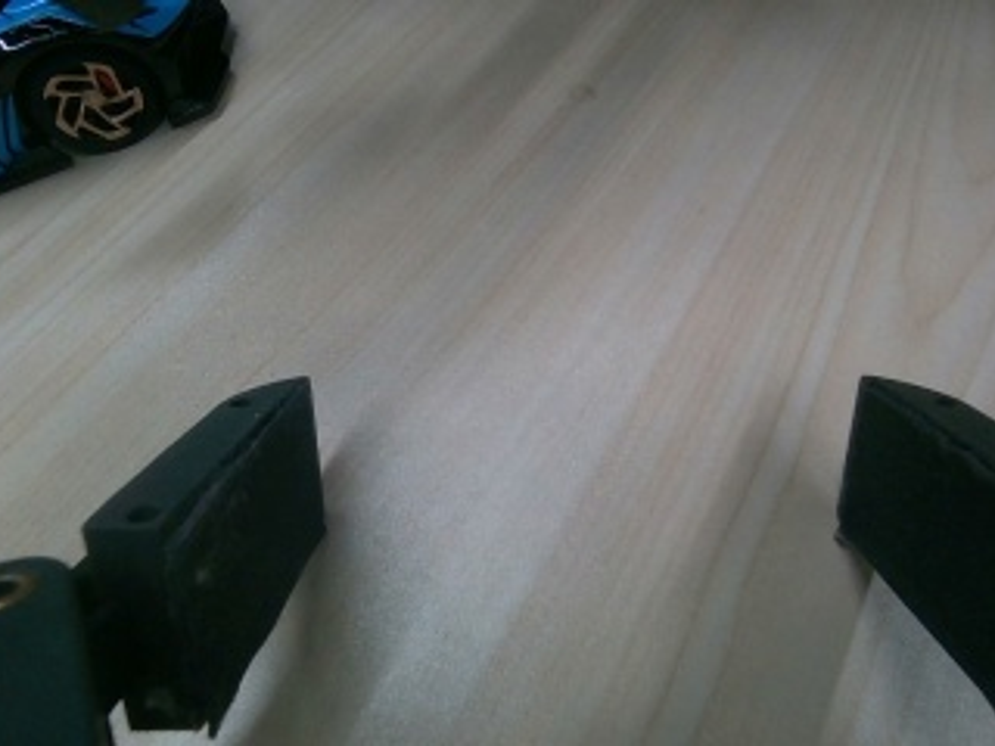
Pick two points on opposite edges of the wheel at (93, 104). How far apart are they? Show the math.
Real size ≈ 2.0 cm
Edges: (93, 51), (93, 153)
Size in pixels = 153 - 51 = 102 px
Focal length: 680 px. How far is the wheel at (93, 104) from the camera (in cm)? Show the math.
Depth = focal length · real size / size in pixels = 680 · 2.0 / 102 = 13.3 cm
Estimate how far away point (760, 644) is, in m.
0.091
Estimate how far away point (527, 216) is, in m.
0.129
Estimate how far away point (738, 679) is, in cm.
8.9
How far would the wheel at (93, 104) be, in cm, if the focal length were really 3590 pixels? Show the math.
Depth = focal length · real size / size in pixels = 3590 · 2.0 / 102 = 70.4 cm
